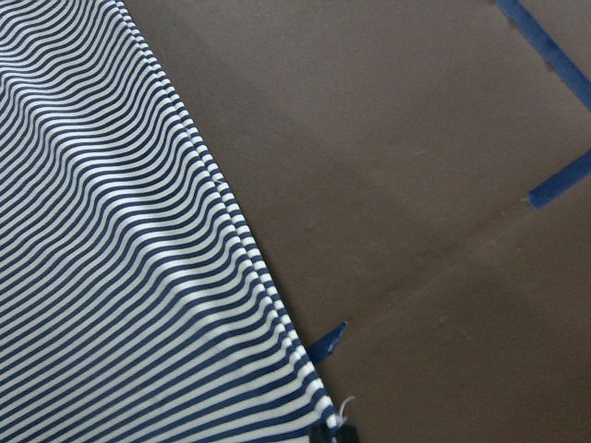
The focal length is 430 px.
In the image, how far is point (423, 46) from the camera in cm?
24.7

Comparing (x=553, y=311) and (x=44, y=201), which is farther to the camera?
(x=44, y=201)

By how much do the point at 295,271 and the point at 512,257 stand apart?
0.386 ft

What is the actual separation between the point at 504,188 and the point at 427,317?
8.1cm

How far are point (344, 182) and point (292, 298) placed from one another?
73 millimetres

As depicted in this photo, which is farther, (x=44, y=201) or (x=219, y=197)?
(x=44, y=201)

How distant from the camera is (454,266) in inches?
9.11

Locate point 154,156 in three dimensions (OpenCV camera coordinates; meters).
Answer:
(-0.086, -0.039, 0.259)

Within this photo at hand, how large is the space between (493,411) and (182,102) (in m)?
0.25

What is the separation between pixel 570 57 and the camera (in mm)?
232

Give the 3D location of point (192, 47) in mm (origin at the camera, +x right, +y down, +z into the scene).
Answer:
(-66, -109, 269)

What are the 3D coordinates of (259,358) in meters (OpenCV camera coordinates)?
(-0.018, 0.067, 0.206)

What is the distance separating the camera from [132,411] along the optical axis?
9.04 inches

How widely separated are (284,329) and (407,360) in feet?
0.24

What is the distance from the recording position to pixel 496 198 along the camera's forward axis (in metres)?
0.23

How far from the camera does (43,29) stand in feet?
0.96

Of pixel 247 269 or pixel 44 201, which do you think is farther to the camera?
pixel 44 201

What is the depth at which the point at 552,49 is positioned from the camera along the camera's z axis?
0.769 ft

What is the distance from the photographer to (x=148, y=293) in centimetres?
23.6

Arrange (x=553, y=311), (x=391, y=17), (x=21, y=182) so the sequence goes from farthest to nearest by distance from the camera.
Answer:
(x=21, y=182), (x=391, y=17), (x=553, y=311)

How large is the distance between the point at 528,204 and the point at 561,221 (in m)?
0.02

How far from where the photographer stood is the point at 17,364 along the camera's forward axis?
0.26m

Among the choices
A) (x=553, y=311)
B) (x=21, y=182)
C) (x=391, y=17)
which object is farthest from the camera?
(x=21, y=182)
